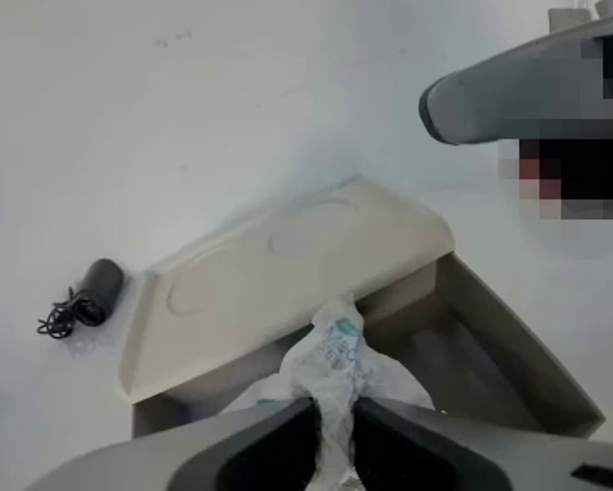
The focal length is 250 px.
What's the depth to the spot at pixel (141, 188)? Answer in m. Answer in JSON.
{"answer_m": 0.394}

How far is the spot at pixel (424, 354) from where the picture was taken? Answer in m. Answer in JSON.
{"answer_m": 0.156}

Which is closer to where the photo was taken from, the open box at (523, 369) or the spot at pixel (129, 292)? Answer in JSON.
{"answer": "open box at (523, 369)"}

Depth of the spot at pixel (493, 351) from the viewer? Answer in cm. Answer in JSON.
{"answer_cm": 12.9}

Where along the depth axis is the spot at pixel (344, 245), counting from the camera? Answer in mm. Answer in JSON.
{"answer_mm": 172}

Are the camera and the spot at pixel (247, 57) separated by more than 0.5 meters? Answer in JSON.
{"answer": false}

